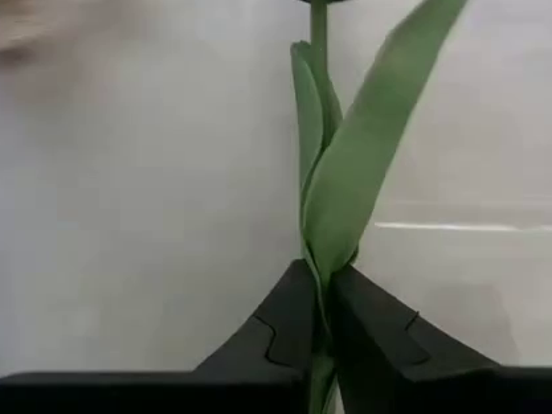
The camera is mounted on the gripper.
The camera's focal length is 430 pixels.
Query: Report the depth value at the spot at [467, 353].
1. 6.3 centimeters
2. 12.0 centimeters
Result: 1
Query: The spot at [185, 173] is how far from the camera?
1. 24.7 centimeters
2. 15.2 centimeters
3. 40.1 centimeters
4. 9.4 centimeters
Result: 2
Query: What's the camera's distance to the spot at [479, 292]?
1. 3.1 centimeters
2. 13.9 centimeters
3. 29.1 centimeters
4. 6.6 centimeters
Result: 2
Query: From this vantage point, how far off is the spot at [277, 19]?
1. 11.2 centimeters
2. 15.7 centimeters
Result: 2
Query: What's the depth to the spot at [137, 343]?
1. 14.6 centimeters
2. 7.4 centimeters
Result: 1
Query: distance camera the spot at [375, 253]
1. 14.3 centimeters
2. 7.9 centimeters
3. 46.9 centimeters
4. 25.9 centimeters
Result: 1
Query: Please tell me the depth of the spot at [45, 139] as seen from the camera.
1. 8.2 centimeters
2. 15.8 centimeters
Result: 2
